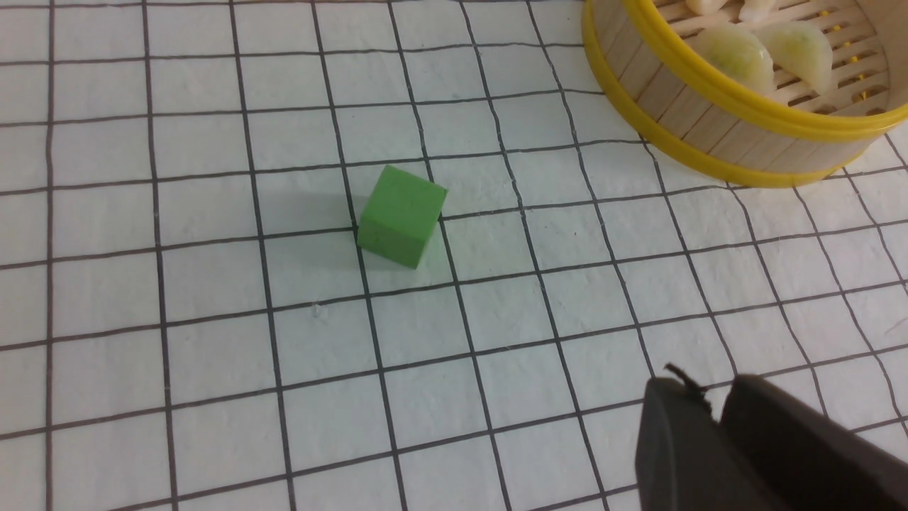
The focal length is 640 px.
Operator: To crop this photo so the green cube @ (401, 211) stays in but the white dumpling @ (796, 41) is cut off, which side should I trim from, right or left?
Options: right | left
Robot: right
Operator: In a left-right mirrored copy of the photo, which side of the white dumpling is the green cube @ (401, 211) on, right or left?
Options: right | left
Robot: right
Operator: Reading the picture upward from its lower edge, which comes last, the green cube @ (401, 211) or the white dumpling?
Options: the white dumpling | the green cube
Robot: the white dumpling
